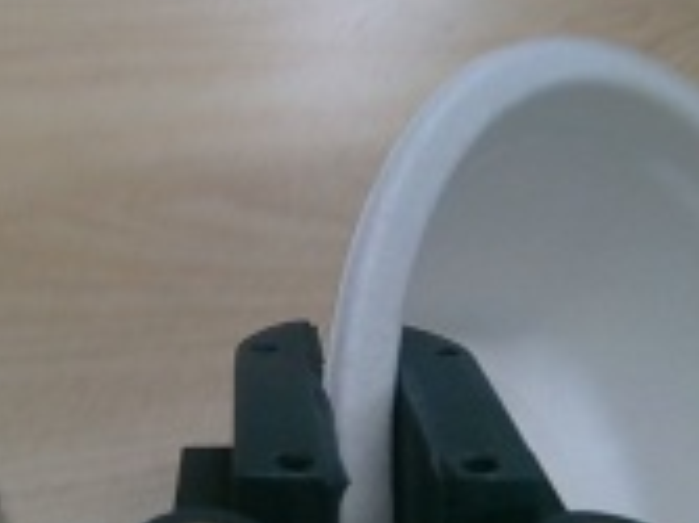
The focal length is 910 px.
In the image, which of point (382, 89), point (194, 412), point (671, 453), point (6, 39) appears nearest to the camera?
point (194, 412)

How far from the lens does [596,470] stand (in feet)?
0.625

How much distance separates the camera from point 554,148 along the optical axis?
17.8 centimetres

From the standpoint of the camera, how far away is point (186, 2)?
24.1cm

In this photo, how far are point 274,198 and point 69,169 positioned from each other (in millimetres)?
46

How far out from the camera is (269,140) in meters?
0.220

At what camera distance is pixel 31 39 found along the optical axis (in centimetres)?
21.6

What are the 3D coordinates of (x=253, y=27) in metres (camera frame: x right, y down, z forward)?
(-0.026, -0.061, 0.243)

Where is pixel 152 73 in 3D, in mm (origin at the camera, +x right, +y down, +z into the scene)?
(-48, -45, 221)

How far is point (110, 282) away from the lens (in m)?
0.181

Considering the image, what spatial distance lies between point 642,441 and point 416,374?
112 millimetres

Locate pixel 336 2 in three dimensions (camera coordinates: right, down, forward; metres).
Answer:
(-0.004, -0.071, 0.260)

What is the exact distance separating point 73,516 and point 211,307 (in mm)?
53

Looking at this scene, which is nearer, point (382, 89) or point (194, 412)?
point (194, 412)

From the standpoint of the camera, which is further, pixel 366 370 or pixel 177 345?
pixel 177 345

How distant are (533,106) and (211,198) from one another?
0.242ft

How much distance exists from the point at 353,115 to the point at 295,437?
16.0 cm

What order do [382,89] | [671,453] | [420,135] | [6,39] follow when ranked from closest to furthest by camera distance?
[420,135] < [671,453] < [6,39] < [382,89]

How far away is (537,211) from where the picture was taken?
183 mm

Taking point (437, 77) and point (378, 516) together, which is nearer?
point (378, 516)

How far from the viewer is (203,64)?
0.228 meters

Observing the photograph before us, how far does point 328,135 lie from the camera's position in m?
0.226

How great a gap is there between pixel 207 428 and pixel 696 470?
100 millimetres
